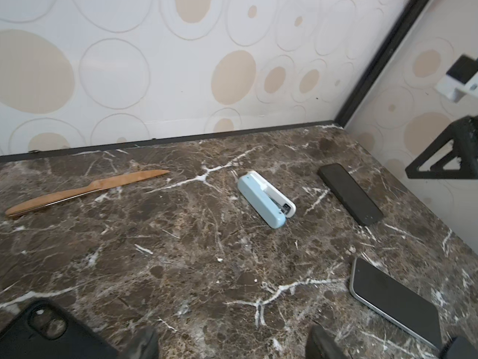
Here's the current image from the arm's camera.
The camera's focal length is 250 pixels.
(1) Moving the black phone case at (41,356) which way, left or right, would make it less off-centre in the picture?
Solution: Right.
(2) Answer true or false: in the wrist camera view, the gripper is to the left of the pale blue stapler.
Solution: True.
